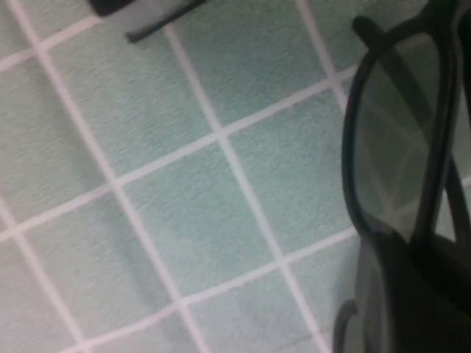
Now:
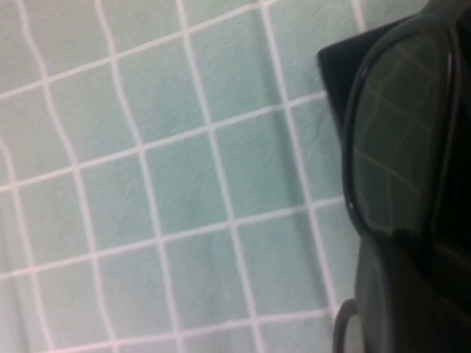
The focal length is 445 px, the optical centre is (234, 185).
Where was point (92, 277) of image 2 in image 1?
out of view
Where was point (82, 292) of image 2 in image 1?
out of view
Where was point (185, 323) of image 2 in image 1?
out of view
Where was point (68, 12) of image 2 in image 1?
out of view
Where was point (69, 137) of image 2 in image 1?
out of view
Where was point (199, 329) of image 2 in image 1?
out of view
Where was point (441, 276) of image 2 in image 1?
on the gripper
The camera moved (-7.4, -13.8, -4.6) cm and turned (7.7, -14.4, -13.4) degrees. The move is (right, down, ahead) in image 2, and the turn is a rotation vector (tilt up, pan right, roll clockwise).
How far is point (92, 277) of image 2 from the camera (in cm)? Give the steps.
Match in image 1: out of view, so can't triangulate
Depth ≈ 25.4 cm
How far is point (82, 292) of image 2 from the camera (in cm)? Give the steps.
Match in image 1: out of view, so can't triangulate
Depth ≈ 25.6 cm
